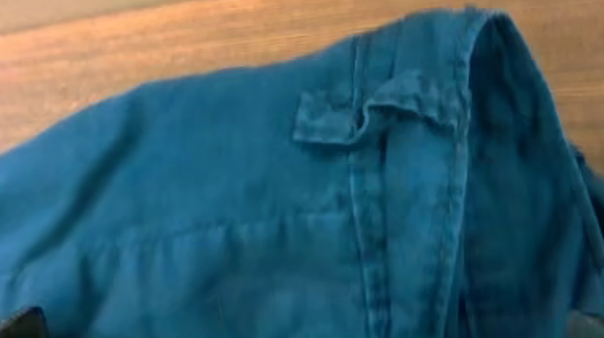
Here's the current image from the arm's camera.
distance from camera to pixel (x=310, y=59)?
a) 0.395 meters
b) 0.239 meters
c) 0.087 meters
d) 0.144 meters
b
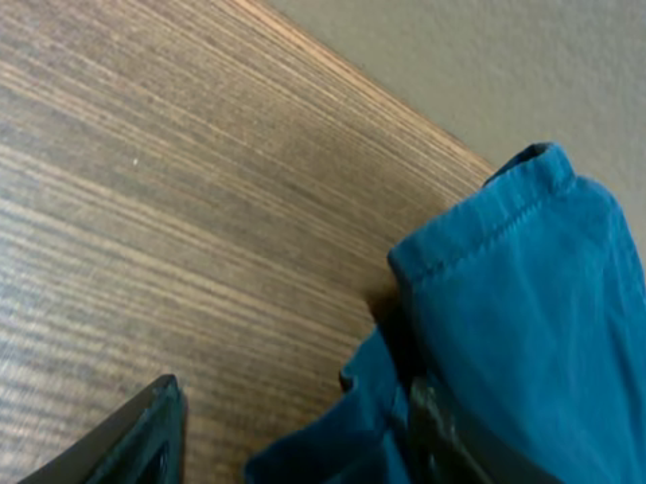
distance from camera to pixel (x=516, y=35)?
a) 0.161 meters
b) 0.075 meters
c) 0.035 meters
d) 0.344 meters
a
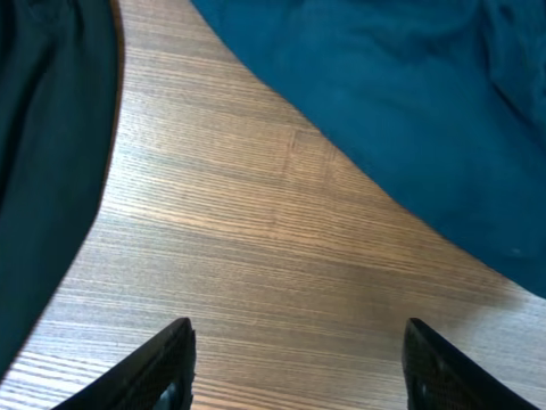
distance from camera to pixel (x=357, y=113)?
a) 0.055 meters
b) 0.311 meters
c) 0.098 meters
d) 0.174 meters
b
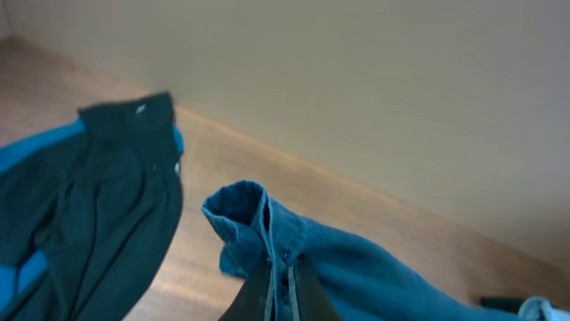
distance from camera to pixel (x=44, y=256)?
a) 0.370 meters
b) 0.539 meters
a
